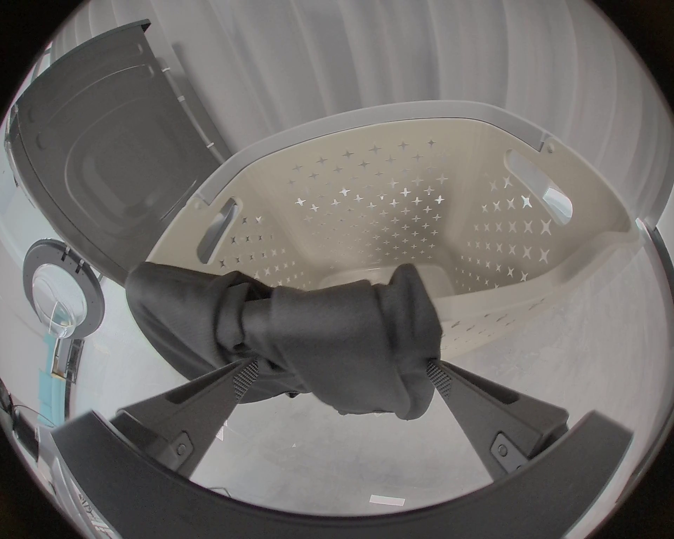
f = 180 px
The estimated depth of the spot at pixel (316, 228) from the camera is 14.1 in.
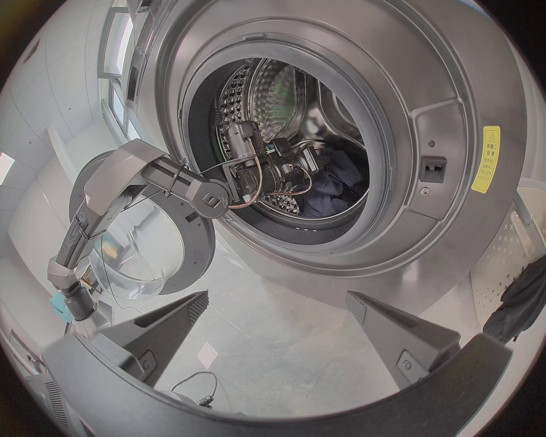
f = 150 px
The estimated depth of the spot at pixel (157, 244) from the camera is 11.2 in.
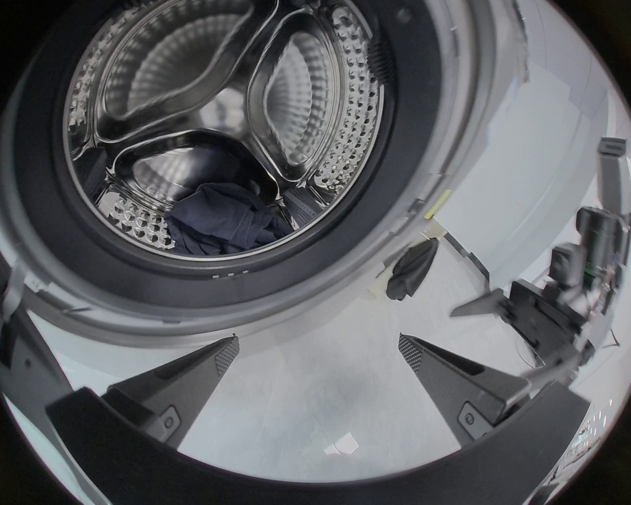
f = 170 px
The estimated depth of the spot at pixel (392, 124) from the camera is 5.3 in.
